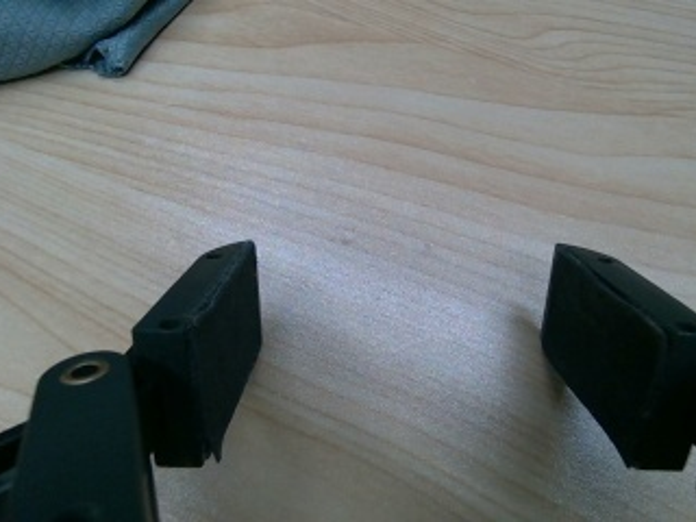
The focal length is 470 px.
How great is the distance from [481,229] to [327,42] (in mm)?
84

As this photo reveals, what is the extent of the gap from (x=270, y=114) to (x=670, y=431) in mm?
121

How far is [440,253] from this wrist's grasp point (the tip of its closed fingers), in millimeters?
13

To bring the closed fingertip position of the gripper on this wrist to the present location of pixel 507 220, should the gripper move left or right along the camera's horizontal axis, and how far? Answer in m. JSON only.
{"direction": "right", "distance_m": 0.028}

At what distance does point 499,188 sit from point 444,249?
0.025m

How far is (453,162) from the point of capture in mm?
129

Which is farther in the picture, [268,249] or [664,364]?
[268,249]

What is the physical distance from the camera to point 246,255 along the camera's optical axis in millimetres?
87

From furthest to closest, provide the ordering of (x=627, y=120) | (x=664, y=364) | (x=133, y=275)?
(x=627, y=120) → (x=133, y=275) → (x=664, y=364)

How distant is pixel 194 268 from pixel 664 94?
145 mm

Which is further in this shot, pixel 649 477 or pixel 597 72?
pixel 597 72

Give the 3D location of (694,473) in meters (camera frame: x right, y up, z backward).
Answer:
(0.067, -0.041, -0.089)

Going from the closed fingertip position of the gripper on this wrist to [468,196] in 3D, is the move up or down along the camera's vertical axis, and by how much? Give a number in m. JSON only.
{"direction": "up", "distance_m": 0.023}

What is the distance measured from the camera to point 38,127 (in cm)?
13.9

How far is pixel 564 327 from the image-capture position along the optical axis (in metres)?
0.083

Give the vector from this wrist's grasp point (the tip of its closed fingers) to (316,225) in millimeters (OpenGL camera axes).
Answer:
(-21, 16, -8)

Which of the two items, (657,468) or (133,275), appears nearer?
(657,468)

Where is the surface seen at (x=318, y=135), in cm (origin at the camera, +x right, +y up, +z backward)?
(-0.8, 3.5, -13.4)

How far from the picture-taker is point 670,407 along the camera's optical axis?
0.062m

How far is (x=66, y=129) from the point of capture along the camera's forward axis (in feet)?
0.453

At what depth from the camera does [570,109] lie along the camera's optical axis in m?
0.137

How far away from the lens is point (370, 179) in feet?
0.414

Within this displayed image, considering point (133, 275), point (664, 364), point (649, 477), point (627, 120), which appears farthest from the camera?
point (627, 120)

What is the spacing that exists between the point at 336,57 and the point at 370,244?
0.230ft

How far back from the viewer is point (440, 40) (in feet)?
0.504

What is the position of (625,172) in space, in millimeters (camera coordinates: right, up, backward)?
(76, 24, -125)

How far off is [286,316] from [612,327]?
66 mm
